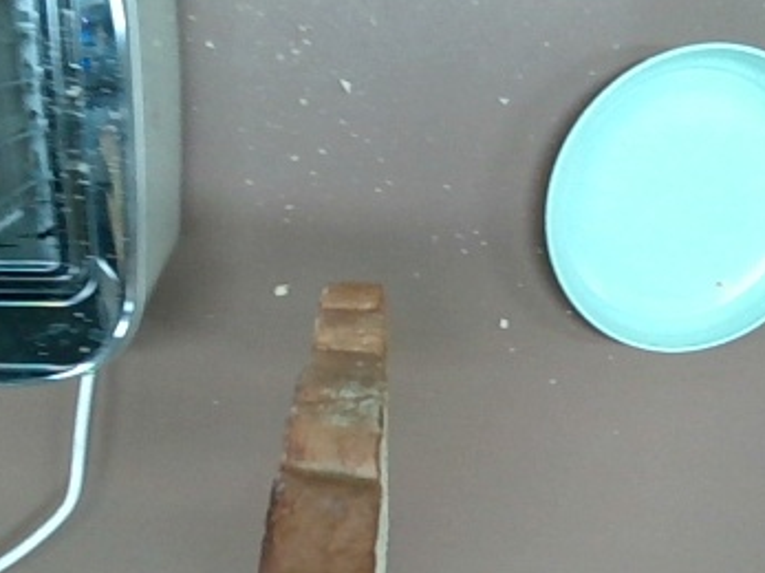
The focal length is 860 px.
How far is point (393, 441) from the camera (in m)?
0.606
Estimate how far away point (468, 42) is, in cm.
51.5
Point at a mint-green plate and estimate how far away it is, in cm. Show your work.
Pixel: (693, 208)
Edges: (695, 47), (695, 349)
Size in pixels = 349 - 47 = 302 px
Physical size: about 19.9 cm
Distance = focal length * physical size / size in pixels = 860 * 19.9 / 302 = 56.7 cm
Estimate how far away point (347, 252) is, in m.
0.552
